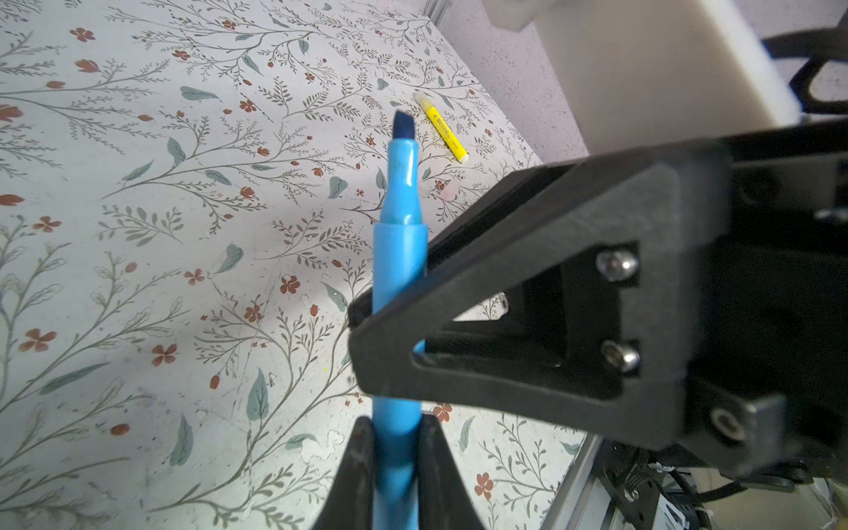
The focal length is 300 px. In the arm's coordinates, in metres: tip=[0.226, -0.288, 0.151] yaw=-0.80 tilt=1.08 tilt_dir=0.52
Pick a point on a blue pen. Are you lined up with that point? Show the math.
Blue pen: at (399, 230)
Where the gripper would land if it went straight down: (396, 433)
Gap right in the image ~ -0.019 m
Gap up in the image ~ 0.041 m
Image right, in the arm's axes = (cos(yaw), sin(yaw)) = (cos(-0.80), sin(-0.80)) = (0.697, -0.717)
Image up, in the arm's axes = (-sin(yaw), cos(yaw)) = (0.717, 0.697)
Move = gap right * image right + gap up * image up = -0.019 * (0.697, -0.717) + 0.041 * (0.717, 0.697) = (0.016, 0.042) m
New position = tip + move = (0.226, -0.288) + (0.016, 0.042) = (0.242, -0.246) m
Distance to move = sqrt(0.016**2 + 0.042**2) = 0.045 m
Lined up (within 0.02 m)? 0.045 >= 0.02, so no
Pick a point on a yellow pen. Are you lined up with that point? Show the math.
Yellow pen: at (445, 133)
Where the gripper would land if it went straight down: (396, 433)
Gap right in the image ~ 0.148 m
Gap up in the image ~ 0.392 m
Image right, in the arm's axes = (cos(yaw), sin(yaw)) = (cos(-0.80), sin(-0.80)) = (0.697, -0.717)
Image up, in the arm's axes = (-sin(yaw), cos(yaw)) = (0.717, 0.697)
Move = gap right * image right + gap up * image up = 0.148 * (0.697, -0.717) + 0.392 * (0.717, 0.697) = (0.384, 0.167) m
New position = tip + move = (0.226, -0.288) + (0.384, 0.167) = (0.610, -0.121) m
Distance to move = sqrt(0.384**2 + 0.167**2) = 0.419 m
Lined up (within 0.02 m)? 0.419 >= 0.02, so no
